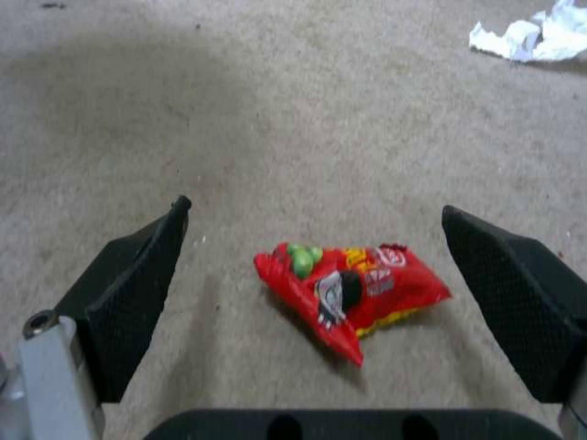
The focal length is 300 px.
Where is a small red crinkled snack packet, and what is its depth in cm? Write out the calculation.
Location: (351, 291)
Edges: (307, 322), (384, 244)
Size in pixels = sqrt((384 - 307)**2 + (322 - 244)**2) = 110 px
Physical size ~ 4.6 cm
Distance = focal length * physical size / size in pixels = 300 * 4.6 / 110 = 12.5 cm
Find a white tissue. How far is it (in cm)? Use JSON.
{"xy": [563, 28], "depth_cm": 32.5}
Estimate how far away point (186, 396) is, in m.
0.107
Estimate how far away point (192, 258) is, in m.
0.141
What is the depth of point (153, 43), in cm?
27.0
